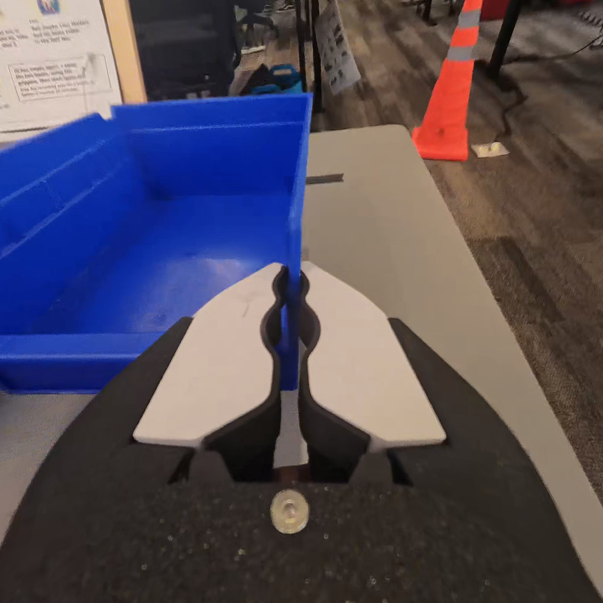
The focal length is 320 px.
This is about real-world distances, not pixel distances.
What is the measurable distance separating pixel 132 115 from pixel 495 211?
1521 mm

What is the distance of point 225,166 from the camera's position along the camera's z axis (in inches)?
13.74

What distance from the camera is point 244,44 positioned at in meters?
3.336

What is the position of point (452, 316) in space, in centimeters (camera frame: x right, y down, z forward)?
(15.7, 1.5, 33.7)

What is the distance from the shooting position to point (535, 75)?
2.242 m

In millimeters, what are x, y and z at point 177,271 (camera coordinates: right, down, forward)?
(-104, -26, 263)

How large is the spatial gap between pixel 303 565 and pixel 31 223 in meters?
0.280

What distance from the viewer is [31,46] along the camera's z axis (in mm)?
376

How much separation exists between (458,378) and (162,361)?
0.238 ft

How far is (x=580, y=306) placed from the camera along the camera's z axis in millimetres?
1097

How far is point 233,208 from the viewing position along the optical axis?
34.3 cm

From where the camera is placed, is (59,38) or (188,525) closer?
(188,525)

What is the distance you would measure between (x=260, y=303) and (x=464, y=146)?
1957 mm

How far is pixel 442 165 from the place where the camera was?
166.2 centimetres

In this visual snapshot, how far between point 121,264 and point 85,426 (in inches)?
9.59

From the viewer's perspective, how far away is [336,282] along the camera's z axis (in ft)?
0.366

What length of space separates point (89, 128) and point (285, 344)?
29.6 centimetres

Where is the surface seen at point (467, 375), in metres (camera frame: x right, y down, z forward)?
(0.151, 0.066, 0.298)

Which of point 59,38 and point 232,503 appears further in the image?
point 59,38

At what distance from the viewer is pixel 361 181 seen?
0.500m
